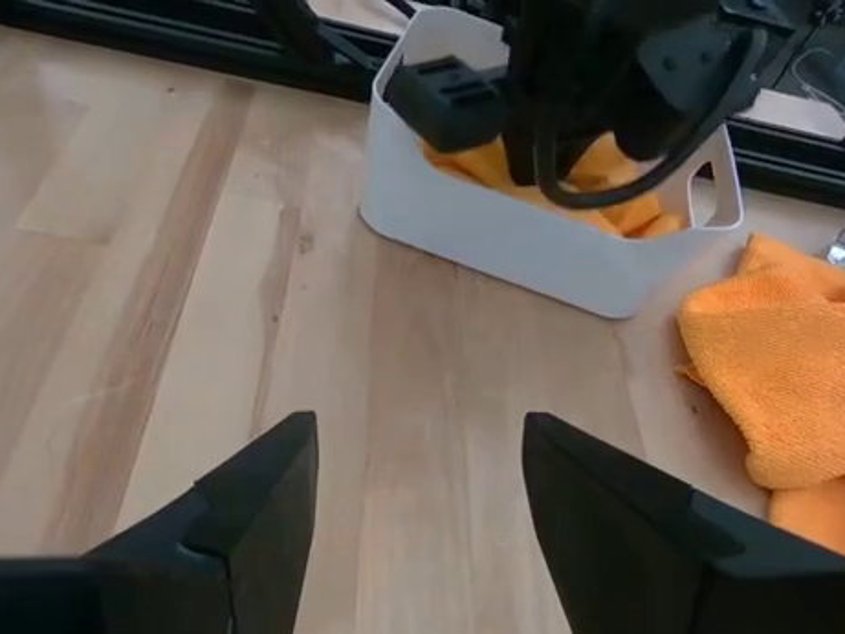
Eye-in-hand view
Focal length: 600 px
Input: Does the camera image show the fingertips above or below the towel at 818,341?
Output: Below.
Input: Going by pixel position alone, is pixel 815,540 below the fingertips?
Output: Yes.
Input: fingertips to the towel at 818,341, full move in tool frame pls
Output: 20.8 cm right, 5.0 cm down and 17.2 cm forward.
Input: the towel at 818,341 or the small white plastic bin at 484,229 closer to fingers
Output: The small white plastic bin.
